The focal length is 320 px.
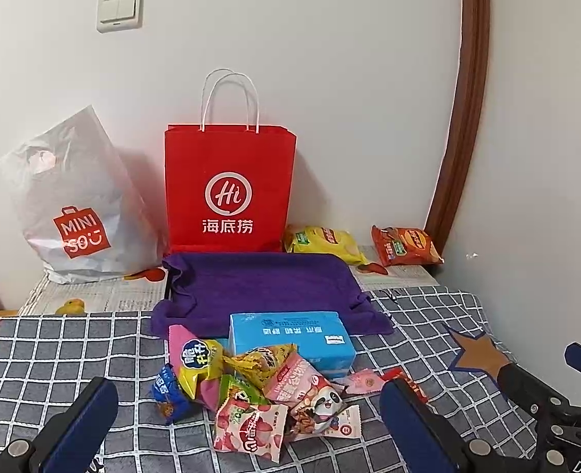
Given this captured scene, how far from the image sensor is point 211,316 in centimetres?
47.1

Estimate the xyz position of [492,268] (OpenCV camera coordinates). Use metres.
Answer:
(0.499, 0.054, 0.659)

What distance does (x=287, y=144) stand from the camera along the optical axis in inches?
21.34

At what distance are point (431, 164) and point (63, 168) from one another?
82.3 centimetres

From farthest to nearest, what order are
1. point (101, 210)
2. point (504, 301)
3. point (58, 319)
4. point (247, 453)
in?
point (504, 301) → point (101, 210) → point (58, 319) → point (247, 453)

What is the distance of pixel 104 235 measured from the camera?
482 mm

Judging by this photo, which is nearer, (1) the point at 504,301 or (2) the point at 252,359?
(2) the point at 252,359

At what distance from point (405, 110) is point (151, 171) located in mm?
594

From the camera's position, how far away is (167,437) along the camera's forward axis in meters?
0.276

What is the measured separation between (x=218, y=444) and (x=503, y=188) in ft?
2.515

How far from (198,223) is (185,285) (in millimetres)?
119

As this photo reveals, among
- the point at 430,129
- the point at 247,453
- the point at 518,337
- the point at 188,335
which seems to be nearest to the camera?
the point at 247,453

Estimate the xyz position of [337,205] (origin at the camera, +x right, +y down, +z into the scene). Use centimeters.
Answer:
(11.3, -7.6, 76.2)

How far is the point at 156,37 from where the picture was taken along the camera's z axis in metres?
0.476

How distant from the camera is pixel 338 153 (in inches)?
27.57

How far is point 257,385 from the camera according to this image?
11.98 inches

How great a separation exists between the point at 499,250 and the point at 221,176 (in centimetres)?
64.2

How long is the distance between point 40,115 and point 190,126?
1.061 ft

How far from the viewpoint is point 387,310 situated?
0.552 meters

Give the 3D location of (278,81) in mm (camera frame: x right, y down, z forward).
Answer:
(-15, -317, 591)

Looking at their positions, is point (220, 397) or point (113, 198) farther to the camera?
point (113, 198)

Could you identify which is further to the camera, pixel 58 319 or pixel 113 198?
pixel 113 198

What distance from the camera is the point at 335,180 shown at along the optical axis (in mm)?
731
